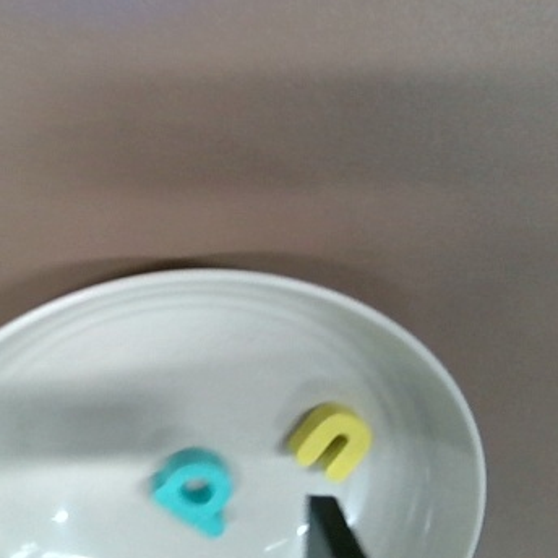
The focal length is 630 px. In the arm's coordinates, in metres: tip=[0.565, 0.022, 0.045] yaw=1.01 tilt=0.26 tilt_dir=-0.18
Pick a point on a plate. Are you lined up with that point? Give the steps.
Plate: pixel (57, 417)
Going straight down, the gripper lands at: (136, 415)
Offset right in the picture ≈ -0.026 m
Offset up in the picture ≈ 0.002 m
Picture right, in the arm's axes = (cos(yaw), sin(yaw)) = (cos(1.01), sin(1.01)) = (0.532, 0.847)
Picture up, in the arm's axes = (-sin(yaw), cos(yaw)) = (-0.847, 0.532)
Move = offset right × picture right + offset up × picture up = -0.026 × (0.532, 0.847) + 0.002 × (-0.847, 0.532) = (-0.016, -0.021) m
New position = tip + move = (0.565, 0.022) + (-0.016, -0.021) = (0.549, 0.001) m
Length of the move = √((-0.016)² + (-0.021)²) = 0.026 m
Lined up (within 0.02 m)? 0.026 ≥ 0.02, so no
